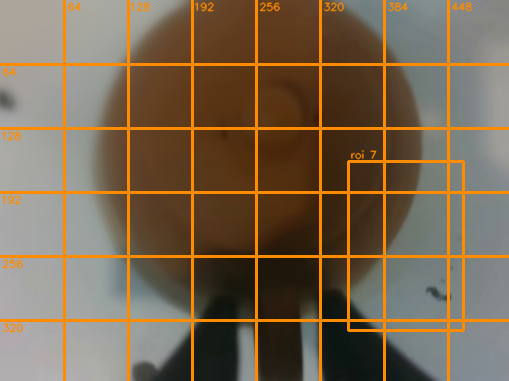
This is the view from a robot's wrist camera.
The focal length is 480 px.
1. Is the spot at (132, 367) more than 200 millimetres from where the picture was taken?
Nope
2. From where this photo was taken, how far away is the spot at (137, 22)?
Looks like 179 millimetres.
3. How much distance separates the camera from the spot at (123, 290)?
Somewhere near 171 millimetres.
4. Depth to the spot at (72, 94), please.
I'd estimate 176 millimetres.
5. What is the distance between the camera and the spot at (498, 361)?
About 177 millimetres from the camera.
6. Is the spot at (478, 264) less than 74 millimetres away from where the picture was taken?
Nope
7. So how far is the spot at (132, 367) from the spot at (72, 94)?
That's roughly 100 millimetres.
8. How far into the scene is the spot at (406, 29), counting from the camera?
About 184 millimetres from the camera.
